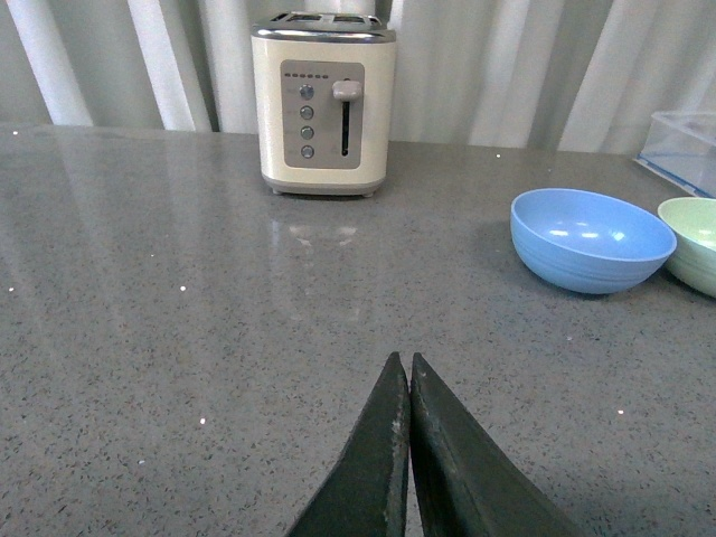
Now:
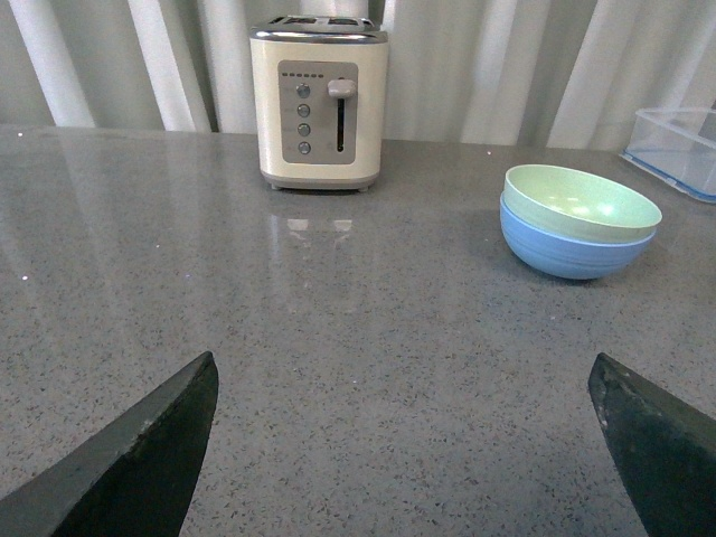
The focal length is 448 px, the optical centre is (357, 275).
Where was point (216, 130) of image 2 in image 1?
[217, 130]
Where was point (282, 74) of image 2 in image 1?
[285, 74]
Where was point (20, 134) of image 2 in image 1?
[15, 133]
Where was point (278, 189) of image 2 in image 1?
[279, 194]
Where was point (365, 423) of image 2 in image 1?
hidden
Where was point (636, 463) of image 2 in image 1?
on the gripper
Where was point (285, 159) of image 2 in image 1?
[287, 163]
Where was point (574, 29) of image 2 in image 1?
[588, 28]
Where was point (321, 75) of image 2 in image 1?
[325, 76]
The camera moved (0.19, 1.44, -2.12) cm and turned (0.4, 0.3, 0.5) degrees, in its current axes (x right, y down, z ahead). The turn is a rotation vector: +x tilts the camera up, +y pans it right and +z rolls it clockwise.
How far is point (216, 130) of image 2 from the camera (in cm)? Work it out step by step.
Match in image 1: (217, 130)
Lens distortion: small
Without the rotation = (217, 130) rotated by (-0.4, -0.3, -0.5) degrees = (213, 134)
Disparity in y = 134 − 130 = 4 px, too small to triangulate
Depth by eye ≈ 78.3 cm
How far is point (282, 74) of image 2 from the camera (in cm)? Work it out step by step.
Match in image 1: (285, 74)
Lens distortion: small
Without the rotation = (285, 74) rotated by (-0.4, -0.3, -0.5) degrees = (281, 78)
Disparity in y = 78 − 74 = 4 px, too small to triangulate
Depth by eye ≈ 47.0 cm
